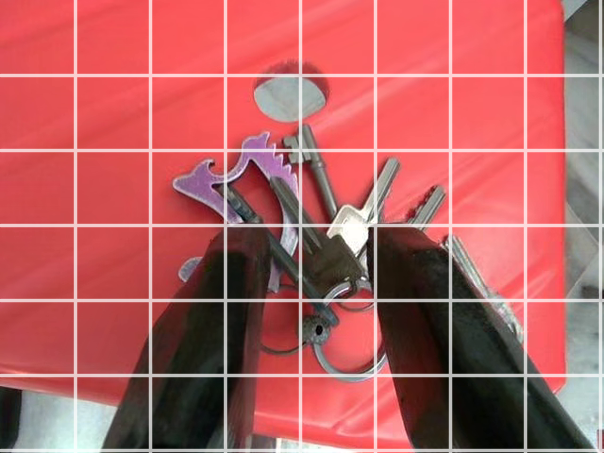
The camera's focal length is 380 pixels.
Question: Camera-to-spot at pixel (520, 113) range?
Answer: 17.5 centimeters

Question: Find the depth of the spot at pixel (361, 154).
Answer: 15.5 centimeters

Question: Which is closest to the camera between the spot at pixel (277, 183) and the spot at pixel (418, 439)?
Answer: The spot at pixel (418, 439)

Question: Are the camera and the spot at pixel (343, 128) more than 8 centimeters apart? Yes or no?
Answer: Yes

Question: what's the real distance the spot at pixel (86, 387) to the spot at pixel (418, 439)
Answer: 10.5 centimeters

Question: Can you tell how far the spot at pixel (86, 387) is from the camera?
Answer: 12.1 centimeters

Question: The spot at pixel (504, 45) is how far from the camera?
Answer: 18.0 centimeters

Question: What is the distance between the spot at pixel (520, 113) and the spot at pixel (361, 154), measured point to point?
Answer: 8.3 centimeters

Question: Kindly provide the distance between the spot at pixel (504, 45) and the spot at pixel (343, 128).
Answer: 9.5 centimeters

